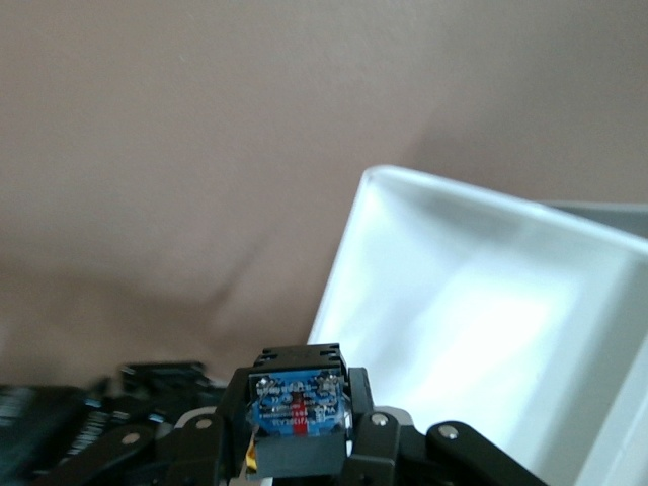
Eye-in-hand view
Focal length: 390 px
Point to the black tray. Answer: I can't spot any black tray.
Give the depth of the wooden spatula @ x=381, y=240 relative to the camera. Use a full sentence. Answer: I don't see the wooden spatula anywhere in the frame.
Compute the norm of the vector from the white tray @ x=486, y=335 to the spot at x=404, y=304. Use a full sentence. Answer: The segment joining the white tray @ x=486, y=335 and the spot at x=404, y=304 has a length of 2.0 inches.
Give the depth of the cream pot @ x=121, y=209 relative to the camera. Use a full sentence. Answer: This photo doesn't show any cream pot.
